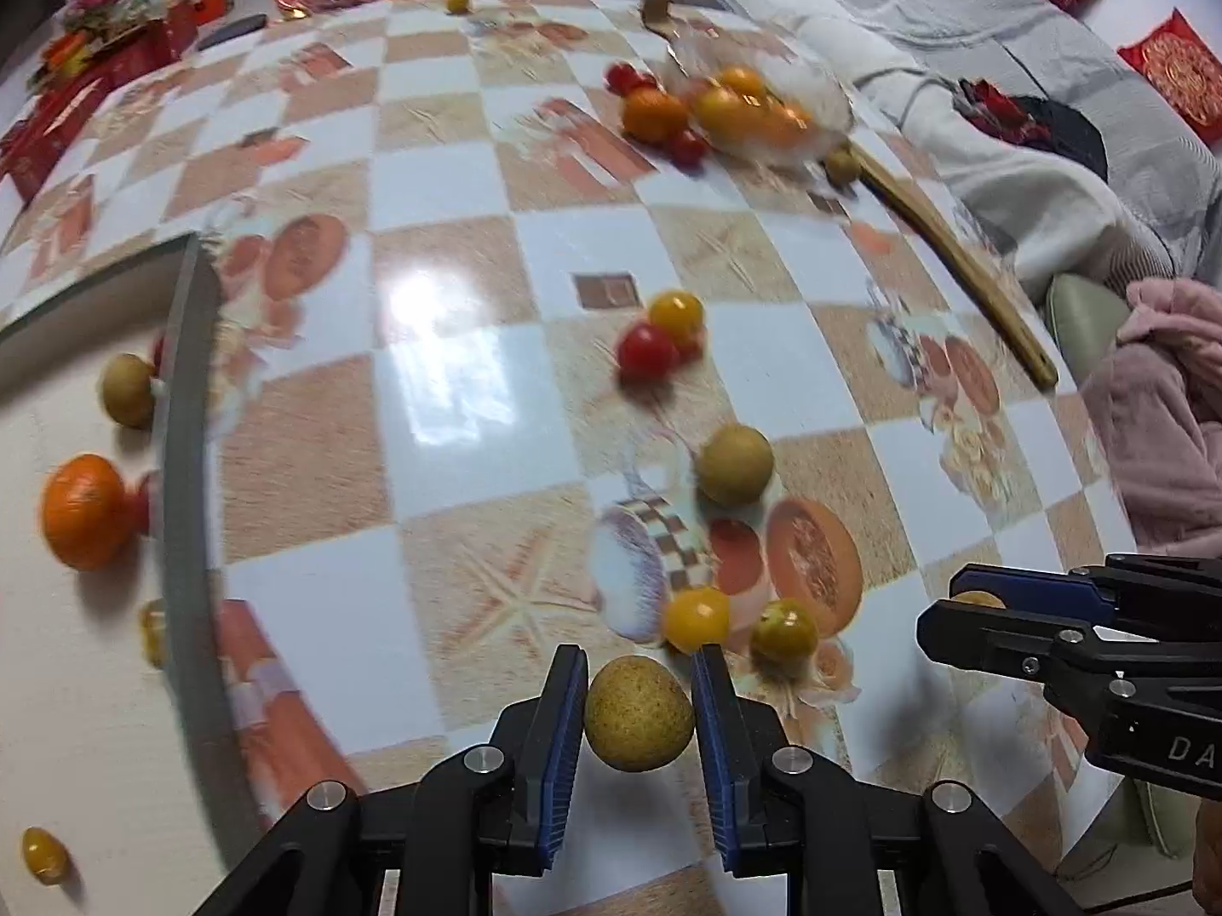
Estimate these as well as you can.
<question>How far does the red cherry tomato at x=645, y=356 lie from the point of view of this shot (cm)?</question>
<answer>It's 17.5 centimeters away.</answer>
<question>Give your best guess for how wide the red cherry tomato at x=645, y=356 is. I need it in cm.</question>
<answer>Just about 2.2 centimeters.</answer>
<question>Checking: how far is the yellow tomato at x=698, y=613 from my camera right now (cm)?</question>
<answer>Close to 15.3 centimeters.</answer>
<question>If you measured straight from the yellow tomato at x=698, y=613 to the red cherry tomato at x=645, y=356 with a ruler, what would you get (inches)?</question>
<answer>About 3.5 inches.</answer>
